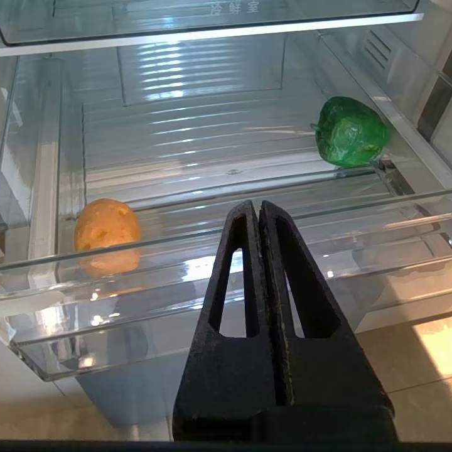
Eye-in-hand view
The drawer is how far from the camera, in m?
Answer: 0.294
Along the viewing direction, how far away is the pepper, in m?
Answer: 0.460
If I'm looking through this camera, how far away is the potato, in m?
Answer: 0.362
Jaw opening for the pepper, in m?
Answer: 0.087
